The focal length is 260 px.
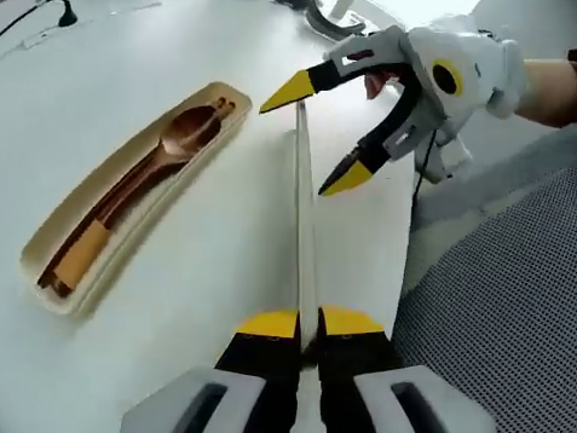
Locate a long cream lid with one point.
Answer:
[301, 212]

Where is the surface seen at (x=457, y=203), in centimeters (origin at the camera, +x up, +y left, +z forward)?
(1.1, -20.3, 25.9)

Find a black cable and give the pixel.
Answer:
[12, 26]

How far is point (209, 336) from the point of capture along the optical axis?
0.138 metres

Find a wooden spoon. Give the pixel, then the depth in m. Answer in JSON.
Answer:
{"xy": [183, 133], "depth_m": 0.176}

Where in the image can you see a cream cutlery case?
[55, 272]

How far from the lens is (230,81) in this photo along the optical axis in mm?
272

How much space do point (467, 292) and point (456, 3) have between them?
245.8 centimetres

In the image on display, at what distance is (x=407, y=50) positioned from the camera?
151 mm

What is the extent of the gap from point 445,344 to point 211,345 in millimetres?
189

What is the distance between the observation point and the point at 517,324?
0.430 ft

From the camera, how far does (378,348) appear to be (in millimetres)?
72

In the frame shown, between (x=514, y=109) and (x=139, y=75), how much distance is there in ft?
1.157

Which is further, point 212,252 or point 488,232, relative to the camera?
point 488,232

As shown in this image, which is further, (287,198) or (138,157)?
(287,198)

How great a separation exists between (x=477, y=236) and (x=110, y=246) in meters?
0.323

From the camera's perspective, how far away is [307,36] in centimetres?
49.3

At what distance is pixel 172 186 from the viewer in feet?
0.517

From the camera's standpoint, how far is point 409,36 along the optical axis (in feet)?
0.432

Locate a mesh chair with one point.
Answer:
(521,310)

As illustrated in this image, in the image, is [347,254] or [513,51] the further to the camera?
[347,254]

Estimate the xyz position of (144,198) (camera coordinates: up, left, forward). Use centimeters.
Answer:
(1.0, 10.2, 15.9)
